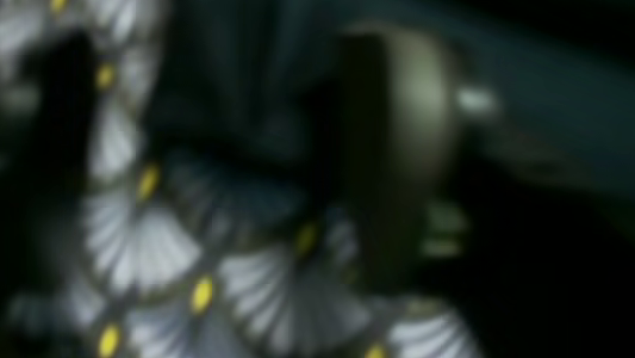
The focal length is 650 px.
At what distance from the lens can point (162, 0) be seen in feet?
0.486

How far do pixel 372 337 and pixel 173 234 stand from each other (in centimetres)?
4.9

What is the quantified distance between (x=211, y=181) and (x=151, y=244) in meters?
0.020

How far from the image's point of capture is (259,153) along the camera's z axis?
146 millimetres

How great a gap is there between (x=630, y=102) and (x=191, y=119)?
0.090 m

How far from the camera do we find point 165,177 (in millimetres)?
150

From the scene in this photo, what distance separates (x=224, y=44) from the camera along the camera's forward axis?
0.460ft

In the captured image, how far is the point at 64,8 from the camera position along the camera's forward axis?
15.0 centimetres

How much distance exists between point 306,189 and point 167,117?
0.036 m

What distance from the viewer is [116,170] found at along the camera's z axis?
150 mm

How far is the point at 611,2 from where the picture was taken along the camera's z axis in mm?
132

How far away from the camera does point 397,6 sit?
138 millimetres

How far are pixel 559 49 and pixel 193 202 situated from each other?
0.085 m

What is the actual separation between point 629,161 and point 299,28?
0.070m

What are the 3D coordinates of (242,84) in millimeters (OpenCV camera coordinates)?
(-17, -21, 140)

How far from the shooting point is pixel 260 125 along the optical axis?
141mm

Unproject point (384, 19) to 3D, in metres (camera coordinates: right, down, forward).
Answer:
(0.014, -0.034, 0.138)

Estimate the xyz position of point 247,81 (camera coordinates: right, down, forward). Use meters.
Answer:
(-0.016, -0.021, 0.139)
